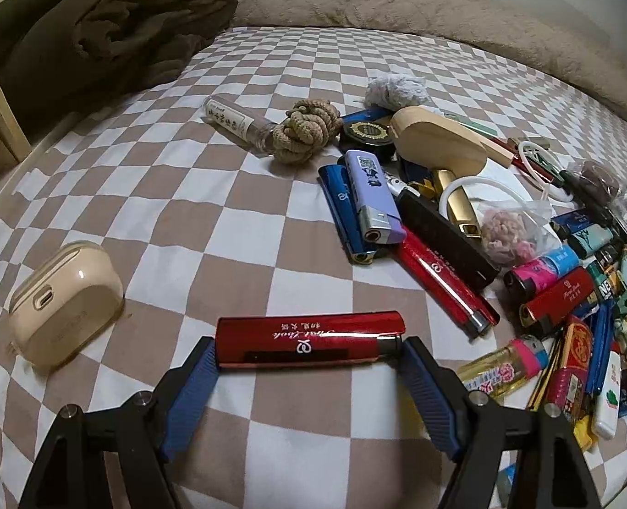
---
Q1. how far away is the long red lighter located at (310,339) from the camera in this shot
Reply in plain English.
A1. That's 4.1 inches.

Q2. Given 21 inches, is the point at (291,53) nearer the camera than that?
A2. yes

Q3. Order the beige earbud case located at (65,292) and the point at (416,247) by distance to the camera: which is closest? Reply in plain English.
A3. the beige earbud case located at (65,292)

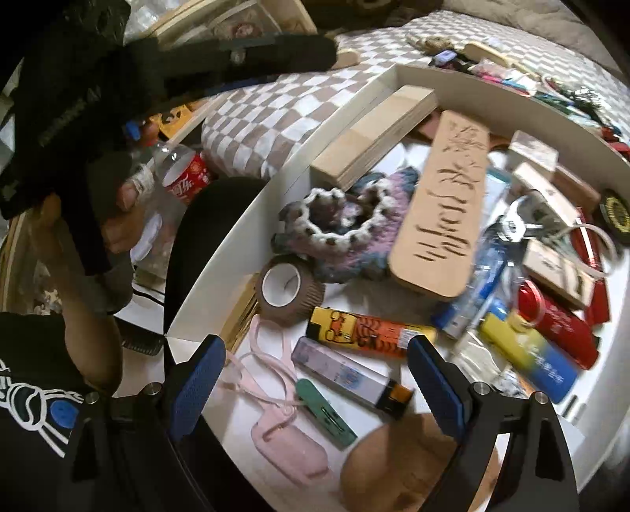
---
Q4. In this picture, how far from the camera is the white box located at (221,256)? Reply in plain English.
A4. Somewhere near 6.3 inches.

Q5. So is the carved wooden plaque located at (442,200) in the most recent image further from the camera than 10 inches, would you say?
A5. no

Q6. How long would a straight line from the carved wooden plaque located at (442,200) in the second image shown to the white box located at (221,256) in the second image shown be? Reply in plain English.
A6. Best guess: 5.7 inches.

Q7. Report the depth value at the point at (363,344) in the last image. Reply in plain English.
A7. Its depth is about 5.0 inches.

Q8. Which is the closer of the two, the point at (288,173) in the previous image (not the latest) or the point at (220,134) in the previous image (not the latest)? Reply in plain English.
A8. The closer one is the point at (288,173) in the previous image (not the latest).

